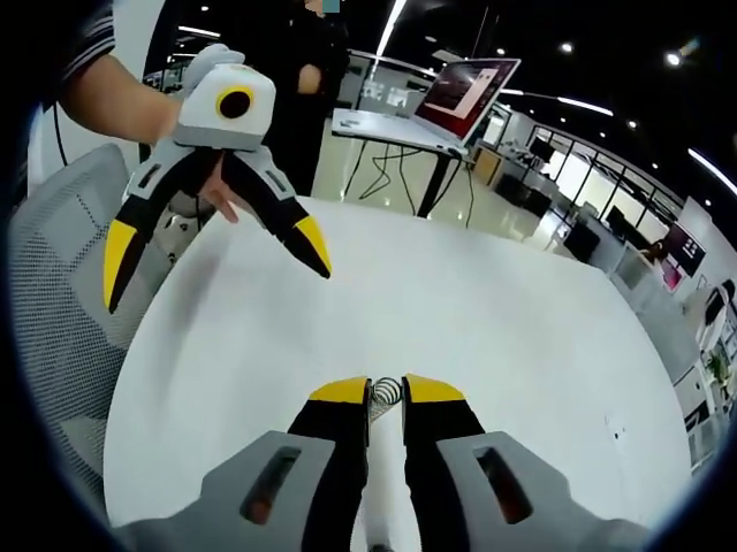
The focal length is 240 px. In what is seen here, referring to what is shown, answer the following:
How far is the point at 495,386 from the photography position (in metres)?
0.211

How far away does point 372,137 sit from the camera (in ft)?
1.225

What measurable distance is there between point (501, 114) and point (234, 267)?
610.9 cm

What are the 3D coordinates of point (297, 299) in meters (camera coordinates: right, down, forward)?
(-0.082, 0.027, 0.239)

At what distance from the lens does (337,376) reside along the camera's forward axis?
0.613 ft

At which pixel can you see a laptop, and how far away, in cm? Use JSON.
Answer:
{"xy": [466, 99], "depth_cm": 40.6}

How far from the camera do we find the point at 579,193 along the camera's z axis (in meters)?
3.601

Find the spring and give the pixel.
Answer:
[385, 390]

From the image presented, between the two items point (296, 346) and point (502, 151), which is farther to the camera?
point (502, 151)

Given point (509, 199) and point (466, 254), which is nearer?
point (466, 254)

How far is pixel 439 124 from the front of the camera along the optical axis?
48.2cm

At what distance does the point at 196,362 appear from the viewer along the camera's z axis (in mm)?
152

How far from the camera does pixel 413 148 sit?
0.407 metres

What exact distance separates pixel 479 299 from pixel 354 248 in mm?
188

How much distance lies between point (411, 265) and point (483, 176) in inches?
192.11

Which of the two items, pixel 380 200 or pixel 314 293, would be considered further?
pixel 380 200

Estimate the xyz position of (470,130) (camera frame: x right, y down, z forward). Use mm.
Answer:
(174, -269, 382)

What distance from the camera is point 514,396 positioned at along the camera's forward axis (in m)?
0.204

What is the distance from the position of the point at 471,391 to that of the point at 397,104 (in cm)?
554.0
